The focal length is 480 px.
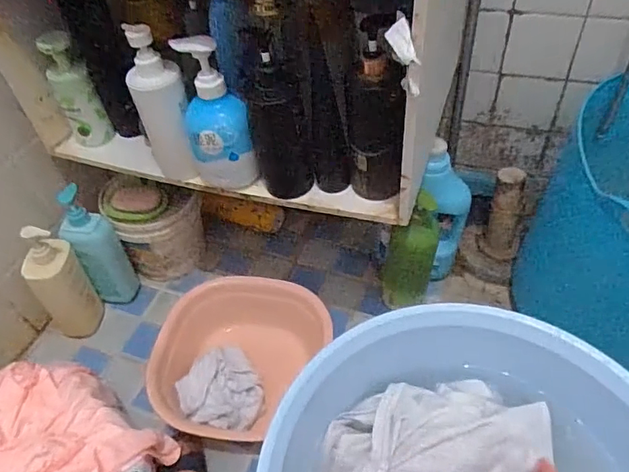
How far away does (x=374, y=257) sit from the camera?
986mm

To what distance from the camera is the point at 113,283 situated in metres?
0.903

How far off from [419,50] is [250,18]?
0.234 m

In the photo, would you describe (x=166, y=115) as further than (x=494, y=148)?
No

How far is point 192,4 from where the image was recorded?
642 mm

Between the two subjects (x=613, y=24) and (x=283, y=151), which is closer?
(x=283, y=151)

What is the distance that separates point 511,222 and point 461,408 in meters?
0.494

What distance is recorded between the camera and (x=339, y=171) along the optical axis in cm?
64.0

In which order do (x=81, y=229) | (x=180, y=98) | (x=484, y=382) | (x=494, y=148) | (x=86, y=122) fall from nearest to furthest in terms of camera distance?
(x=484, y=382) → (x=180, y=98) → (x=86, y=122) → (x=81, y=229) → (x=494, y=148)

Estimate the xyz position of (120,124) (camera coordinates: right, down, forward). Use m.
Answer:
(-0.304, -0.174, 0.759)

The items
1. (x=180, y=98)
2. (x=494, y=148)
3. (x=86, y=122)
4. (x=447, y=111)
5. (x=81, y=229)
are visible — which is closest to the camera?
(x=180, y=98)

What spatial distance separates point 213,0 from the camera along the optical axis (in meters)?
0.579

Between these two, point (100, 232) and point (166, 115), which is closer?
point (166, 115)

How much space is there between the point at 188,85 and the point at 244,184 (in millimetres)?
149

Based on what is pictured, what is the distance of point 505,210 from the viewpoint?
2.993 feet

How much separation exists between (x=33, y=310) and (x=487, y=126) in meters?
0.937

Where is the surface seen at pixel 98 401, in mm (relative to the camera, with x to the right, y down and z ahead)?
(-305, 235, 684)

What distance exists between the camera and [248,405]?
772 millimetres

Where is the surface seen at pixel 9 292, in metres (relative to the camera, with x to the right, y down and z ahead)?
(-0.526, 0.097, 0.834)

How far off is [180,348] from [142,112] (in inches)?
15.20

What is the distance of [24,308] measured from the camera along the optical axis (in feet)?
2.849

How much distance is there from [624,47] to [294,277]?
2.375 ft

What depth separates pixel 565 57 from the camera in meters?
0.832
